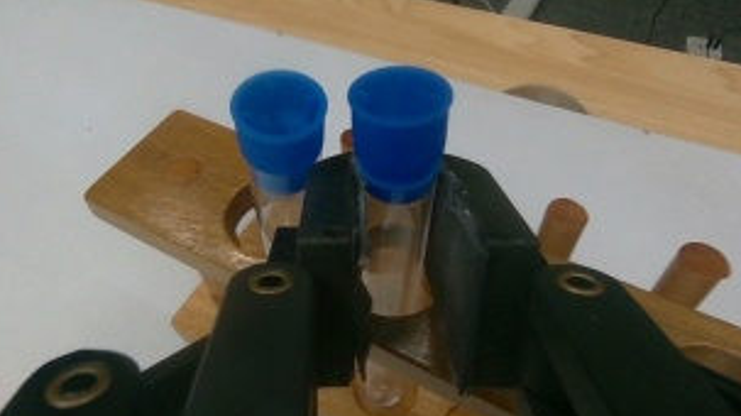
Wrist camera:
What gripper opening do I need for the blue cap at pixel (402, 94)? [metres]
Around 0.012 m across.

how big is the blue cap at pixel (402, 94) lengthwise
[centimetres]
Somewhere around 1.9 cm.

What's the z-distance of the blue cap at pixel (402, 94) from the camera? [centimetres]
The blue cap at pixel (402, 94) sits about 7.2 cm away.

